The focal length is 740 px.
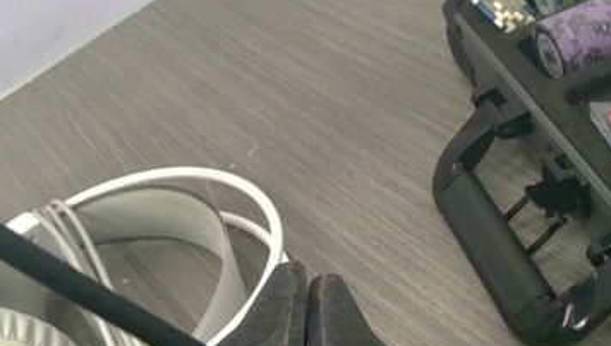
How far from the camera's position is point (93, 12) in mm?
741

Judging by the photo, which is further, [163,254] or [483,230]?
[163,254]

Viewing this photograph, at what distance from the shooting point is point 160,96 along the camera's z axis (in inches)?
22.41

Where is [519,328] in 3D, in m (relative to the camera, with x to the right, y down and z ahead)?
(0.098, 0.071, 0.335)

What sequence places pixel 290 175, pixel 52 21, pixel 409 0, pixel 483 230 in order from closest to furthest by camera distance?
pixel 483 230 < pixel 290 175 < pixel 409 0 < pixel 52 21

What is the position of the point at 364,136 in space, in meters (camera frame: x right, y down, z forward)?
(0.038, -0.023, 0.475)

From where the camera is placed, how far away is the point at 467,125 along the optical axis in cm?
40.6

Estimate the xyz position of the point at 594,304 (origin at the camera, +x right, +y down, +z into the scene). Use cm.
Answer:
(12.4, 5.6, 31.2)

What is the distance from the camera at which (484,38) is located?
1.406 ft

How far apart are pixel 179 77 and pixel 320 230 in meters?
0.21

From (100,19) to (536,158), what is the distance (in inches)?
19.98

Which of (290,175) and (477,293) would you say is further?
(290,175)

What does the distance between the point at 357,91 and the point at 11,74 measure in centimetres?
38.3

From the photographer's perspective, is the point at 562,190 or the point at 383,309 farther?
the point at 383,309

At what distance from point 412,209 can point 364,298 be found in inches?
2.51

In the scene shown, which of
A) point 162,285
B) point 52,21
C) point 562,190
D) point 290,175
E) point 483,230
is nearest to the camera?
point 562,190

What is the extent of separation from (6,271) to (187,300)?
0.10m

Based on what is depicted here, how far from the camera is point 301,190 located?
18.04 inches

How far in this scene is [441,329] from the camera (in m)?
0.36

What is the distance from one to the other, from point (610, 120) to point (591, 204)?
0.05m

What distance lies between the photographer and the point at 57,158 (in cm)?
55.2

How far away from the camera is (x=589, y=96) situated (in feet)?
1.26

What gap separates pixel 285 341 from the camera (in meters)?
0.10
